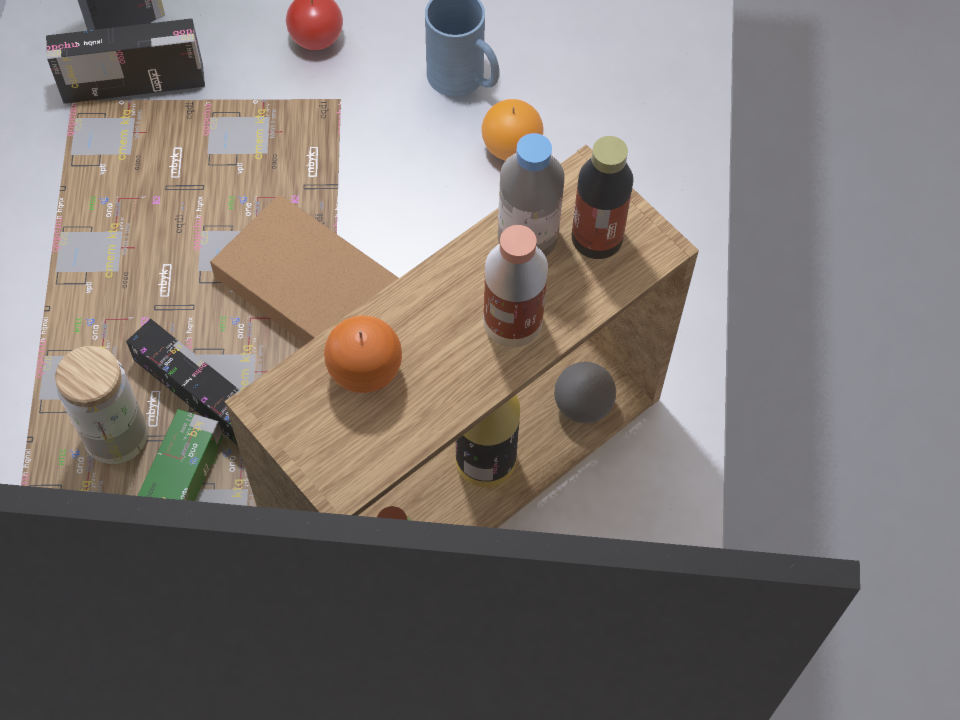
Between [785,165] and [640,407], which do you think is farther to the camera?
[785,165]

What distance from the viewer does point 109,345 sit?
1.724m

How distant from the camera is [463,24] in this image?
1.872m

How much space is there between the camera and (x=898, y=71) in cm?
270.9

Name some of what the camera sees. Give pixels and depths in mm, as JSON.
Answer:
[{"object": "box", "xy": [298, 270], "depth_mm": 1730}, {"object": "ball", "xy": [585, 392], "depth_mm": 1621}]

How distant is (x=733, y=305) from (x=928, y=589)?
54.1 cm

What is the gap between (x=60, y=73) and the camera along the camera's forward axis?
1827 millimetres

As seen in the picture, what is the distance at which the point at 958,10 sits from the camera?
9.105ft

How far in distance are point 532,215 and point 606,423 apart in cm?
39.3

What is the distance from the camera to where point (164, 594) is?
1169 mm

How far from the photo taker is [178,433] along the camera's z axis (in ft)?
5.347

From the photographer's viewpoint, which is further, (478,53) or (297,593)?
(478,53)

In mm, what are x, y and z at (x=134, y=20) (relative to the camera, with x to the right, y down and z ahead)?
(-431, -423, 1916)

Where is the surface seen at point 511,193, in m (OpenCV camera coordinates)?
(0.027, -0.144, 1.332)

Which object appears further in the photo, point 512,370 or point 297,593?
point 512,370

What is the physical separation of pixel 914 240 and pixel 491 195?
3.315 ft

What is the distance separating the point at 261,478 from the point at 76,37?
680 millimetres

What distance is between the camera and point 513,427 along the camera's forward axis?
1534 millimetres
